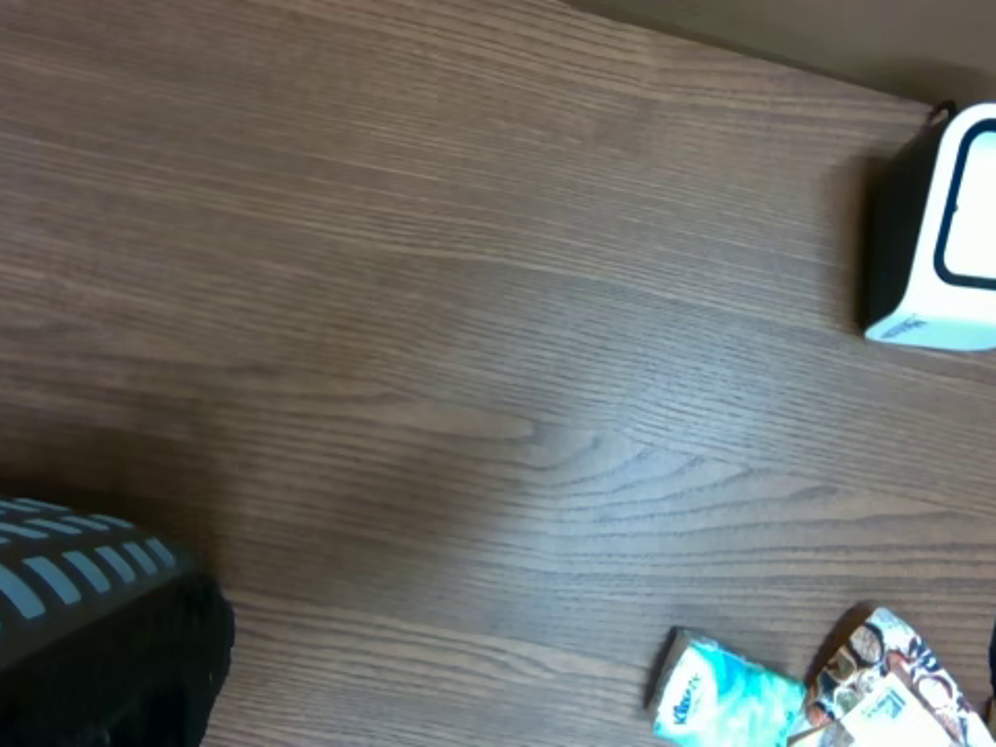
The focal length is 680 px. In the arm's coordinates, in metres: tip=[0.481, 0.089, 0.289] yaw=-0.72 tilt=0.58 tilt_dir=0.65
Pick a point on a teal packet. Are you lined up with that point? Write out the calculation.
Teal packet: at (725, 704)
Going straight down, the gripper lands at: (504, 489)
Error right in the picture ≈ 0.119 m
Error up in the picture ≈ -0.113 m
Picture right, in the arm's axes = (cos(yaw), sin(yaw)) = (cos(-0.72), sin(-0.72)) = (0.752, -0.659)
Picture up, in the arm's axes = (-sin(yaw), cos(yaw)) = (0.659, 0.752)
Move = error right × picture right + error up × picture up = 0.119 × (0.752, -0.659) + (-0.113) × (0.659, 0.752) = (0.015, -0.163) m
Goal = tip + move = (0.481, 0.089) + (0.015, -0.163) = (0.496, -0.074) m
Length of the move = √(0.015² + (-0.163)²) = 0.164 m
Lined up (within 0.02 m)? 0.164 ≥ 0.02, so no
